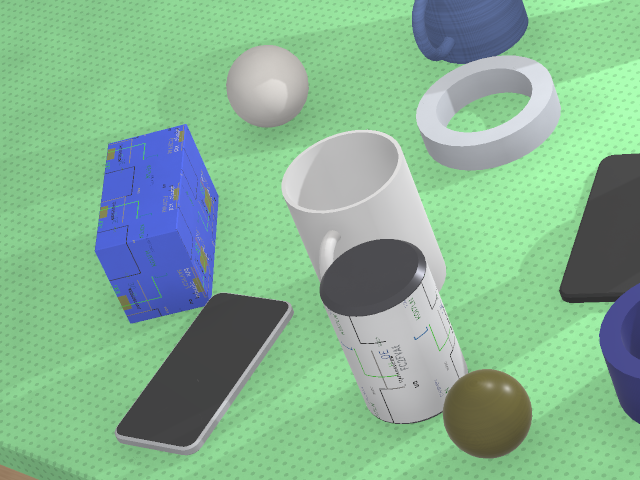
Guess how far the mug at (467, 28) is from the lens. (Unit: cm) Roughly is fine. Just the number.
201

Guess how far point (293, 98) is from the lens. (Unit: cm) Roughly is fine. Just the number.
202

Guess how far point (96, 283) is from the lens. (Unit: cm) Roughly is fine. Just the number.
197

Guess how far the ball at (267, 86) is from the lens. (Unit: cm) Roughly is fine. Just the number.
201

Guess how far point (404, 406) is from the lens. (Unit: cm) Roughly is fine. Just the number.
172

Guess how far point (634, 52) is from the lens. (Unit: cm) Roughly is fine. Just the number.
198

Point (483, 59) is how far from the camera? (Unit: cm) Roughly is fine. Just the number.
199

